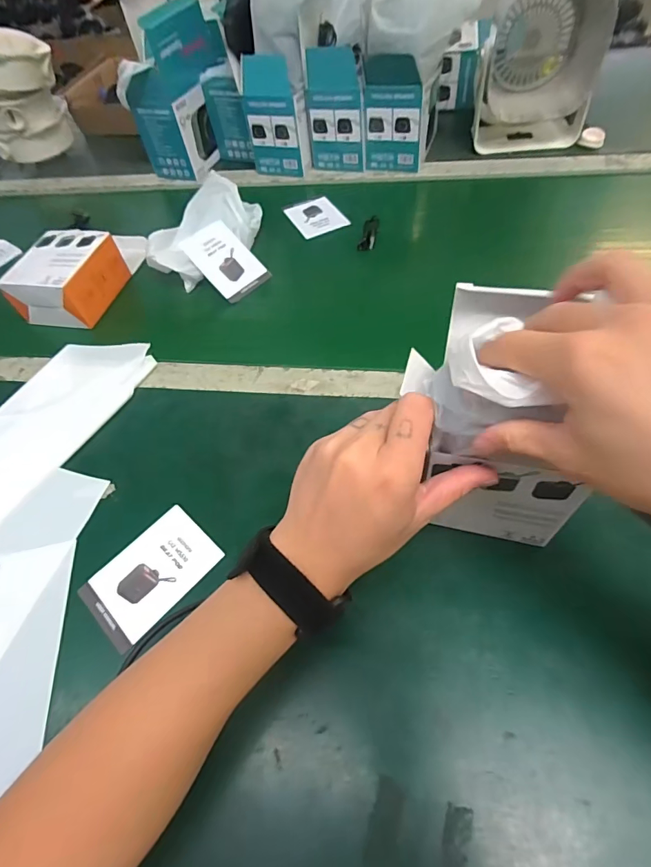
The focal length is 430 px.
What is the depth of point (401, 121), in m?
0.597
